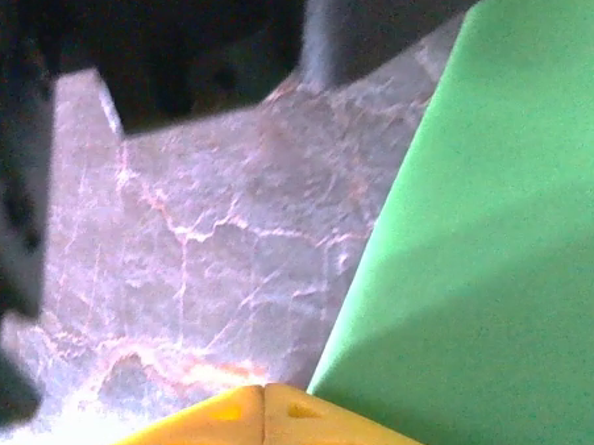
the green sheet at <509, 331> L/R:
right
